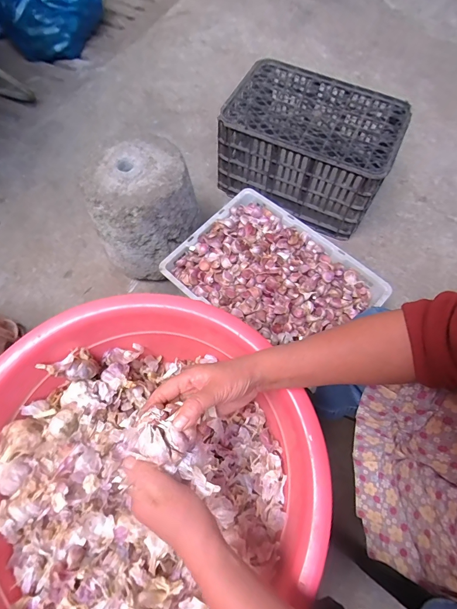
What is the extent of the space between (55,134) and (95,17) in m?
0.713

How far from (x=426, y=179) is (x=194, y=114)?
0.890 m

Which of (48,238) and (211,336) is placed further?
(48,238)

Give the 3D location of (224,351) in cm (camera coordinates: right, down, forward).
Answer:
(-0.7, 7.6, 53.9)

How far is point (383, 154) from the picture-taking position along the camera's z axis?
0.919 meters

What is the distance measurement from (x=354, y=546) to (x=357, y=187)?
2.871 feet

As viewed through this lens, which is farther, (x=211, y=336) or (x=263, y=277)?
(x=263, y=277)

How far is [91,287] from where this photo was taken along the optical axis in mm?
1016

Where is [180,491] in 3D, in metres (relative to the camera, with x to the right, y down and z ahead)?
(-0.047, 0.184, 0.330)

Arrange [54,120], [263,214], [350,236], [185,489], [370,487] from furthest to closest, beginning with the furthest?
[54,120] > [350,236] > [263,214] > [370,487] > [185,489]

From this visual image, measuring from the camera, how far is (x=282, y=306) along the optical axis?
2.608ft

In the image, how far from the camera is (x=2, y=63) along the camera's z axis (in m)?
1.528

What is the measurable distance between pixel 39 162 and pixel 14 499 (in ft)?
3.432

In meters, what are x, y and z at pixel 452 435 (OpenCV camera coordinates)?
(0.282, 0.165, 0.421)

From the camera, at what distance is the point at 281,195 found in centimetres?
105.1

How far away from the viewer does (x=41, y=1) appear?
4.258ft

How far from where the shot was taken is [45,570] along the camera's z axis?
44.2cm

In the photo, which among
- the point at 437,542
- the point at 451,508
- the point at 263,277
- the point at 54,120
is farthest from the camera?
the point at 54,120

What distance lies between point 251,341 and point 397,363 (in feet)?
0.638

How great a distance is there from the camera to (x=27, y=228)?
3.630ft

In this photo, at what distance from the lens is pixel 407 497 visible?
1.689 feet

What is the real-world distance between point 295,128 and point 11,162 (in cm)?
98.4

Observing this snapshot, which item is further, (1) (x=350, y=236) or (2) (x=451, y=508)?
(1) (x=350, y=236)
